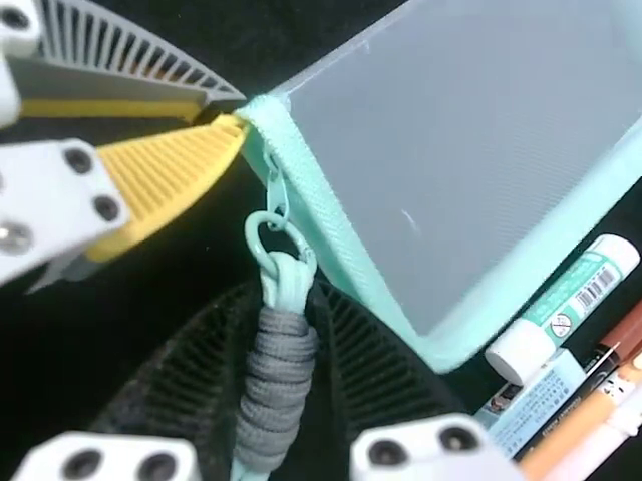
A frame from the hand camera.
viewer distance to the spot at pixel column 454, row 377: 19.9 centimeters.
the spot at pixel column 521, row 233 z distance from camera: 20.7 centimeters.
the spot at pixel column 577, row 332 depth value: 20.8 centimeters.
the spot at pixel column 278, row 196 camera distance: 14.9 centimeters.
